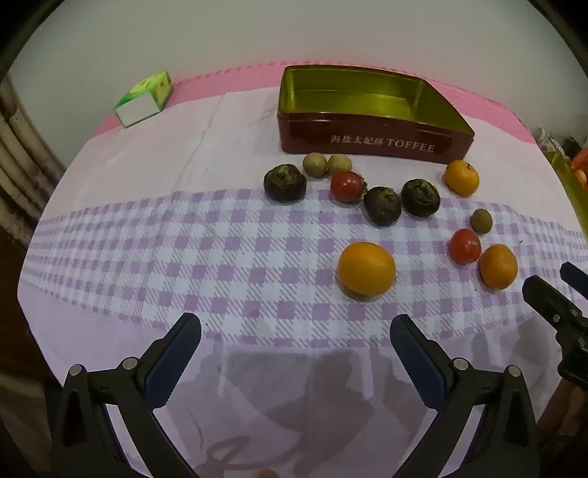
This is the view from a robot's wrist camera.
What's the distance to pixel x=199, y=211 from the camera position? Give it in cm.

20.6

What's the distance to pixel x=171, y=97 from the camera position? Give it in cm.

36.3

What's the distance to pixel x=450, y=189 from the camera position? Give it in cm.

20.0

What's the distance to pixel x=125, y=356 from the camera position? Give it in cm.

14.8

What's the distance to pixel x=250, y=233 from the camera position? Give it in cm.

19.2

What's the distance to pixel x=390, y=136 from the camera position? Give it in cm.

20.0

